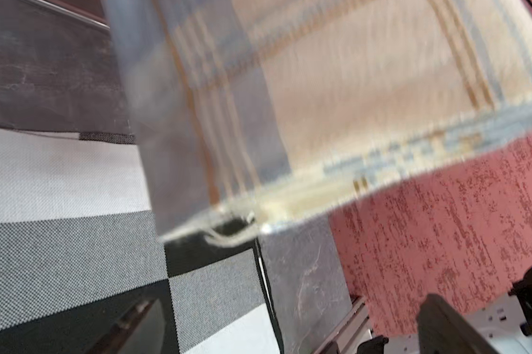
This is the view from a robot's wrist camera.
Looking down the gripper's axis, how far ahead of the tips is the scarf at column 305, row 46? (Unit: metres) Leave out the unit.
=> 0.089
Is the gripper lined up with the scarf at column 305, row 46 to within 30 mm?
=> No.
